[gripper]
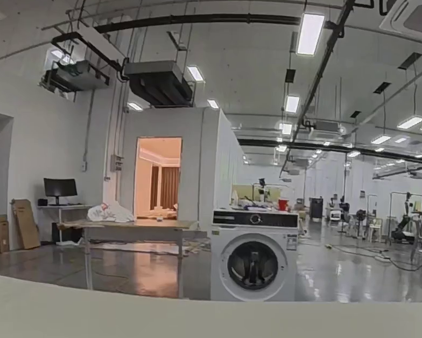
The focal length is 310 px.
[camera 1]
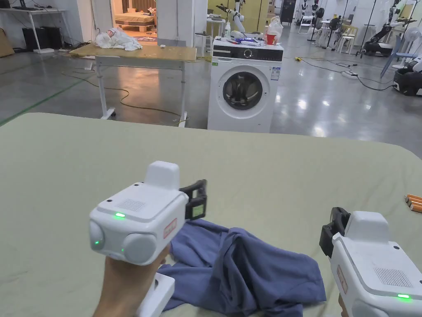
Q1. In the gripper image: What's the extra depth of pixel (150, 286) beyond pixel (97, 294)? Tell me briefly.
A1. It's 2.06 m farther away.

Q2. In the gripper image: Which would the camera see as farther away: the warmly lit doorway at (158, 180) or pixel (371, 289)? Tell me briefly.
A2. It's the warmly lit doorway at (158, 180).

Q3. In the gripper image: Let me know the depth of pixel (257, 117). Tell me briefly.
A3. Around 9.39 m.

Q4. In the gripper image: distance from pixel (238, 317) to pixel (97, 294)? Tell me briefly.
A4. 0.53 m

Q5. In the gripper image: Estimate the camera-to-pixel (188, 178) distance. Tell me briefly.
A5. It's 7.17 m away.

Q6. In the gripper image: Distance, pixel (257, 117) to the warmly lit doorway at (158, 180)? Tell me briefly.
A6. Looks like 3.68 m.

